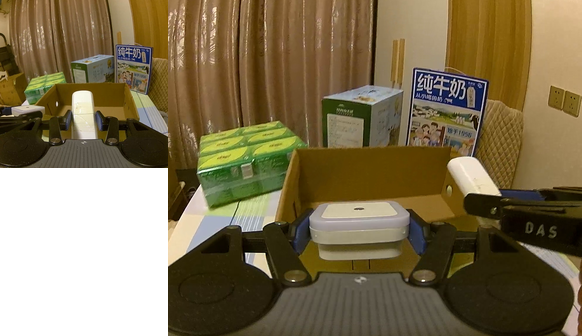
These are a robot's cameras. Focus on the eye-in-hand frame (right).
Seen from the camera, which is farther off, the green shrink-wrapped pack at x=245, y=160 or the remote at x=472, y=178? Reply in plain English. I think the green shrink-wrapped pack.
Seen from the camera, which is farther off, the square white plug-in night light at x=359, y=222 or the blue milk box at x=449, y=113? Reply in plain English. I think the blue milk box.
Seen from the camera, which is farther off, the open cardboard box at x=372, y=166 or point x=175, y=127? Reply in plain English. I think point x=175, y=127.
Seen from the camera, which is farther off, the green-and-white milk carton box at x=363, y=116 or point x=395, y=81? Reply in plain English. I think point x=395, y=81.
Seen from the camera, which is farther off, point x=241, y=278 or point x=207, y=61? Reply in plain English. I think point x=207, y=61.
